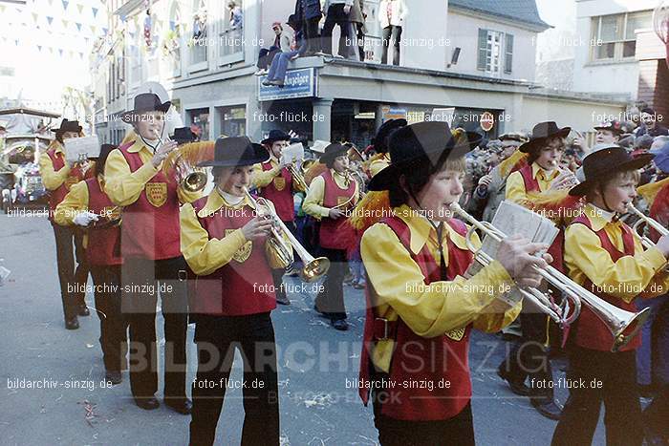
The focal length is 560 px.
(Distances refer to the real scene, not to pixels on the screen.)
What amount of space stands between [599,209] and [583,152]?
11.8 ft

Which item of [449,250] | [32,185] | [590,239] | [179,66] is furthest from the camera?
[179,66]

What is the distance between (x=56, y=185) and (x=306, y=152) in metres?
5.88

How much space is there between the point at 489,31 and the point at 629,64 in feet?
15.8

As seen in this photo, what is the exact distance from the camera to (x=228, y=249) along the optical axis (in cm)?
308

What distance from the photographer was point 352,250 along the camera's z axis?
6527 mm

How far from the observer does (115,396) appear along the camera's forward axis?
4.43m

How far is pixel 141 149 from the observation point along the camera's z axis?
4.31m

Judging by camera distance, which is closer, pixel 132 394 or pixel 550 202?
pixel 550 202

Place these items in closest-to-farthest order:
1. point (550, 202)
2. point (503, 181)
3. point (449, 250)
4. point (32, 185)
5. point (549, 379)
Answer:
point (449, 250), point (550, 202), point (549, 379), point (503, 181), point (32, 185)

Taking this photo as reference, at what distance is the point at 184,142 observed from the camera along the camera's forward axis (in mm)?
4664

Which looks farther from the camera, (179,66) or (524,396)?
(179,66)

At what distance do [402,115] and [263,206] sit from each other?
11097 mm

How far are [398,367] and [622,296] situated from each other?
54.1 inches

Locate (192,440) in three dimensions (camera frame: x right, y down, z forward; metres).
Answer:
(-0.83, 1.27, 3.26)

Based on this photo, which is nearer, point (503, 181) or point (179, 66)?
point (503, 181)

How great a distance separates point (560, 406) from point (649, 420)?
967 millimetres

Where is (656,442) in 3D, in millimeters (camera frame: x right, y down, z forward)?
(1934, 1322, 3363)

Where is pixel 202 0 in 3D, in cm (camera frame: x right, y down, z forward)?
(-435, -732, 1838)

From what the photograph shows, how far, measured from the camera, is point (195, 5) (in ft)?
63.2

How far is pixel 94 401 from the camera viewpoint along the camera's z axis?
433 centimetres

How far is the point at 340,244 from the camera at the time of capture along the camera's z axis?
6.36 metres

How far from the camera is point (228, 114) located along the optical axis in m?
17.4
